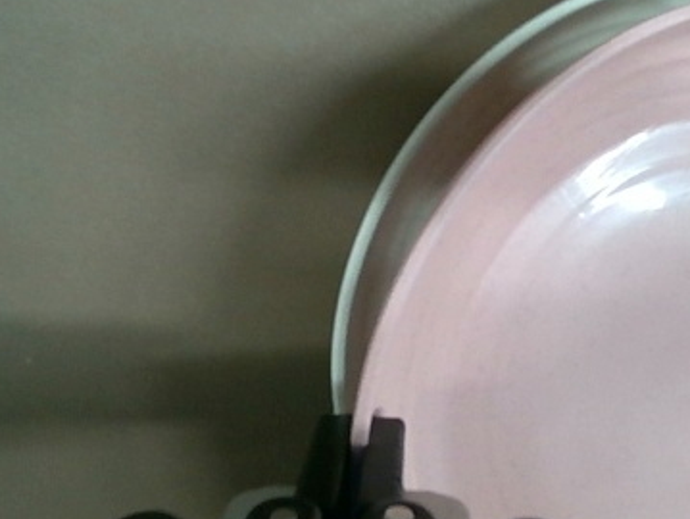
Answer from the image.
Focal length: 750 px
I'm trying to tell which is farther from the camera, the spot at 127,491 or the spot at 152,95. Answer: the spot at 127,491
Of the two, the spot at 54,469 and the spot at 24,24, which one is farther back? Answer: the spot at 54,469
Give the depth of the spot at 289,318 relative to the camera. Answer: 20.0 centimetres
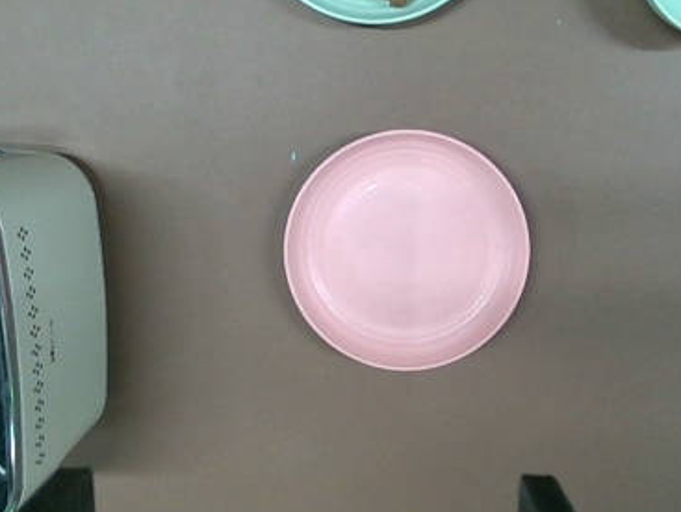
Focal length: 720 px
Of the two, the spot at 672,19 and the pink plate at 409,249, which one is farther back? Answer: the pink plate at 409,249
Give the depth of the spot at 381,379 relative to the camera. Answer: 62.8 centimetres
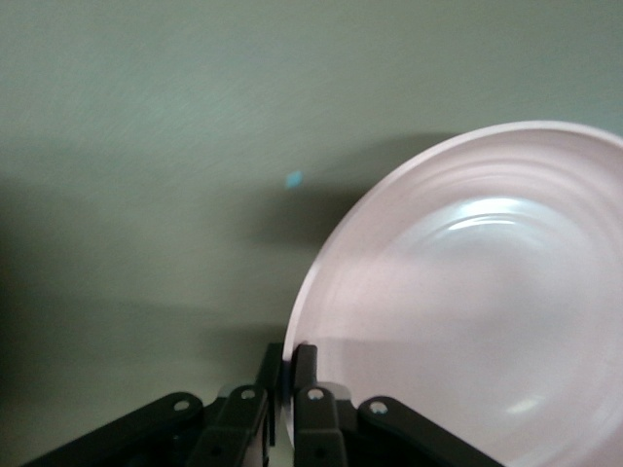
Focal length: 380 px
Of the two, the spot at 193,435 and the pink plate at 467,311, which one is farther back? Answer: the pink plate at 467,311
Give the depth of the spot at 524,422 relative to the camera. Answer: 19.2 centimetres
